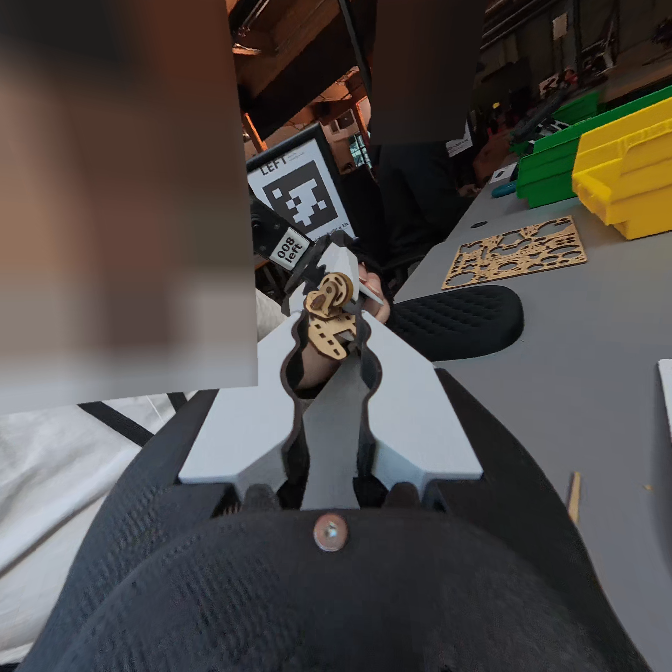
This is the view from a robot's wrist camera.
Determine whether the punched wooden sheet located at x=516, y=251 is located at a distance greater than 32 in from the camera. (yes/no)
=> no
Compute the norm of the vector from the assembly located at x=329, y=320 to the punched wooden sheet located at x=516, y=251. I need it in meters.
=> 0.396 m
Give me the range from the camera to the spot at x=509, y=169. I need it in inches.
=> About 39.6 in from the camera.
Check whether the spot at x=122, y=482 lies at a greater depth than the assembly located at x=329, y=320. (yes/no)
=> no
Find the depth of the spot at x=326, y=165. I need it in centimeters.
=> Its depth is about 72.9 cm.
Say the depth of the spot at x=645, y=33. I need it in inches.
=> Depth: 160.9 in.
